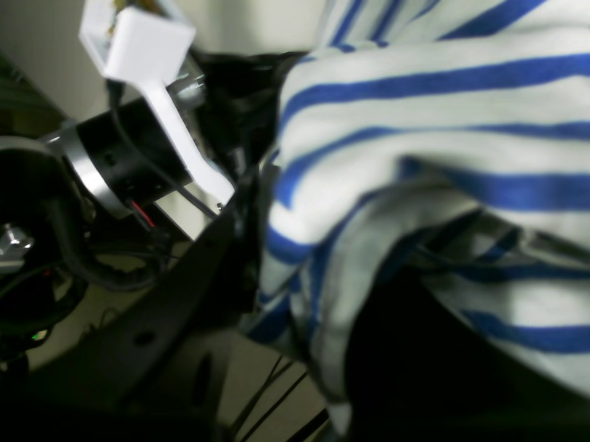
Q: Taking 0.3 m as the threshold, is point x=64, y=88 beyond it from the camera?
A: Yes.
Q: Report the depth value at point x=83, y=89.
A: 0.397 m.
Q: Let me check the distance from point x=83, y=89 to point x=206, y=250.
A: 0.425 m.
